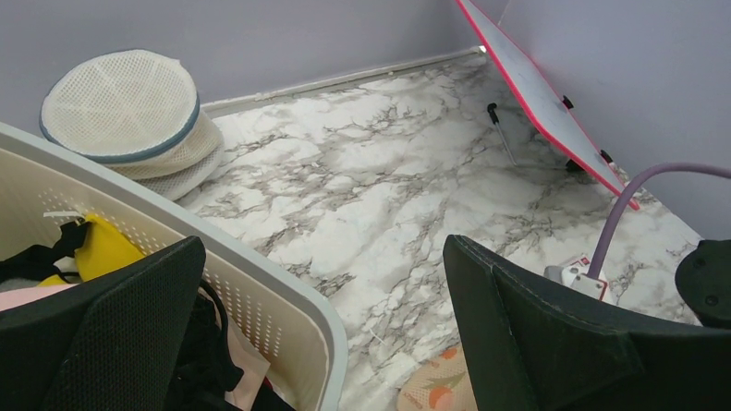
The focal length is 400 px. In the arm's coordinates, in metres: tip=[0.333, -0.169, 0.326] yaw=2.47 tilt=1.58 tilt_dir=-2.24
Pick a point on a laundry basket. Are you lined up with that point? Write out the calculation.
Laundry basket: pixel (19, 179)
Spot straight below the gripper: below the picture
Offset right in the picture ≈ -0.243 m
Offset up in the picture ≈ 0.148 m
Picture right, in the arm's axes = (cos(yaw), sin(yaw)) = (cos(2.47), sin(2.47)) = (-0.783, 0.622)
Picture up, in the arm's axes = (-sin(yaw), cos(yaw)) = (-0.622, -0.783)
Move = offset right × picture right + offset up × picture up = -0.243 × (-0.783, 0.622) + 0.148 × (-0.622, -0.783) = (0.098, -0.267) m
New position = tip + move = (0.333, -0.169) + (0.098, -0.267) = (0.431, -0.436) m
Distance to move = √(0.098² + (-0.267)²) = 0.284 m
Lined up (within 0.02 m)? 0.284 ≥ 0.02, so no
